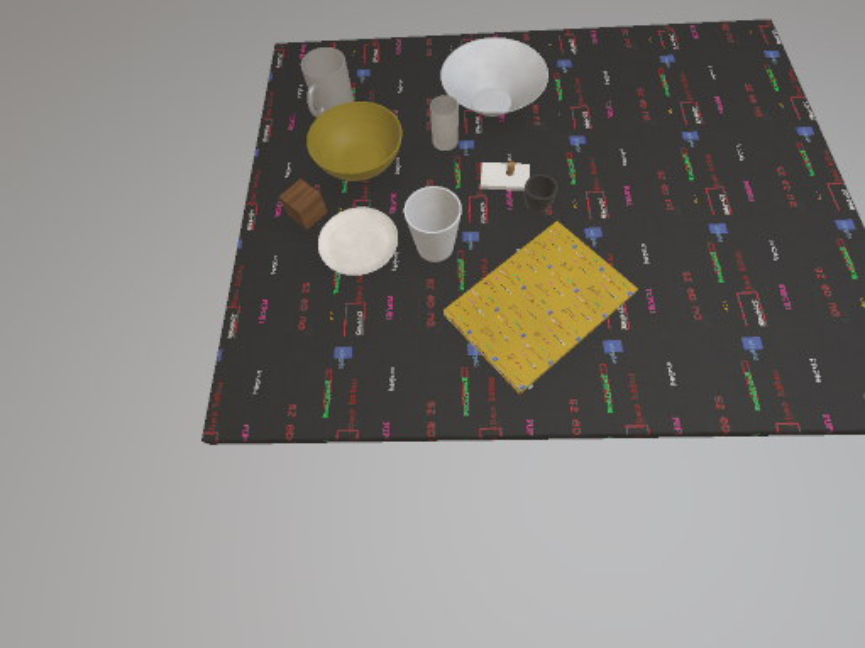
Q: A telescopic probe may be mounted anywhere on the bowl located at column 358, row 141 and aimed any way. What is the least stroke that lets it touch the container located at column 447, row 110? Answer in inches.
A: 2.1 inches
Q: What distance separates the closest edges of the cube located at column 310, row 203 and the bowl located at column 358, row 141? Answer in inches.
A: 1.4 inches
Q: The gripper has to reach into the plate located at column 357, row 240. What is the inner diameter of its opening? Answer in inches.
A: 5.0 inches
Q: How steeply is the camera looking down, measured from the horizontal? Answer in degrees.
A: 66 deg
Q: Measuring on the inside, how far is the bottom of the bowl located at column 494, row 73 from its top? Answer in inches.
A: 2.3 inches
